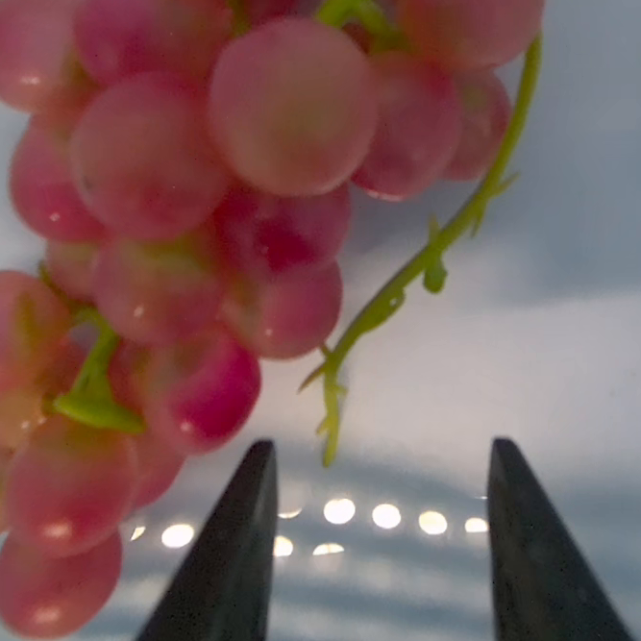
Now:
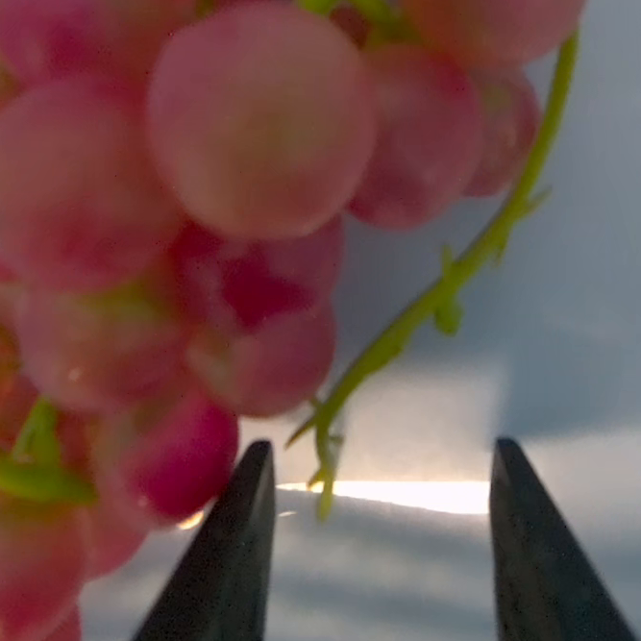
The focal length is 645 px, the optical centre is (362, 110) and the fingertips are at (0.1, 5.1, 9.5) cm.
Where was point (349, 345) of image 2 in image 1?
[353, 299]
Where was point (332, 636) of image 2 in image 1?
[335, 574]
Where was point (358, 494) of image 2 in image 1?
[360, 439]
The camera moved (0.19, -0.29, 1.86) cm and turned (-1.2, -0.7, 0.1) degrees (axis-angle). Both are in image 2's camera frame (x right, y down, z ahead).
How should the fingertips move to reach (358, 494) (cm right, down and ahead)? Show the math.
In image 1: (360, 439)
Lens distortion: small
Corrected for the turn = (360, 439) rotated by (1.2, 0.7, -0.1) degrees = (368, 422)
Shift in y = 422 - 494 = -72 px
Pixels from centre = 422 - 110 = 312 px
Depth = (focal length × move down - pixels from centre × move ahead) / shift = (645 × (-0.29) - 312 × 1.86) / (-72) = (-187.05 - 580.32) / (-72) = -767.37 / (-72) = 10.7 cm
Right of the camera ≈ -0.1 cm
Down from the camera ≈ 6.0 cm
From the fingertips = (right, down, depth) - fingertips = (-0.1, 6.0, 10.7) - (0.1, 5.1, 9.5) = (-0.2, 0.9, 1.2) cm
Between the fingers? maybe
